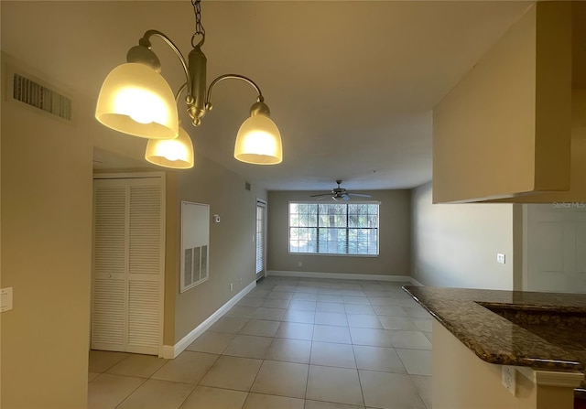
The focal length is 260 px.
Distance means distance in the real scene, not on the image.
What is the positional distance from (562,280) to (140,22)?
4.20 meters

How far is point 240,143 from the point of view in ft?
3.40

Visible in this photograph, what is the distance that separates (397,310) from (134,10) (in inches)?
204

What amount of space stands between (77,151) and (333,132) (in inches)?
81.3

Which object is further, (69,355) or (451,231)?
(451,231)

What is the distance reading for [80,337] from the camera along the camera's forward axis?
178cm

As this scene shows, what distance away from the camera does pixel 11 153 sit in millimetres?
1378

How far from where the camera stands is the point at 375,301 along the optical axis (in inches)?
204

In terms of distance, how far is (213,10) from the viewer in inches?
41.3

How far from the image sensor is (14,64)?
1.39 meters

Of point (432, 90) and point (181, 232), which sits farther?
point (181, 232)

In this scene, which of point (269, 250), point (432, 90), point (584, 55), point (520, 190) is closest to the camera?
point (520, 190)

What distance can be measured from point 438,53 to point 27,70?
7.45 feet

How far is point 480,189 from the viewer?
134 centimetres

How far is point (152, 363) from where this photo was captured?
2.82m

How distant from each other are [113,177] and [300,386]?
121 inches

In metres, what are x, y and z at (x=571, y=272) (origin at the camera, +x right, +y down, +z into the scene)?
(2.94, 0.71, 2.69)

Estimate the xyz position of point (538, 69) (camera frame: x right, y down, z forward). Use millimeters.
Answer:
(926, -507, 962)

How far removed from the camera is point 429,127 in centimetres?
239

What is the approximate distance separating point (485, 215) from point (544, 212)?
707mm

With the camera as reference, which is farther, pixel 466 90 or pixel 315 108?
pixel 315 108

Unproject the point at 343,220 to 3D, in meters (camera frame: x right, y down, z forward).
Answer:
(1.49, 0.46, 7.47)

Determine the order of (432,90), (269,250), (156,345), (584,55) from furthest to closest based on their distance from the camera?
(269,250), (156,345), (432,90), (584,55)
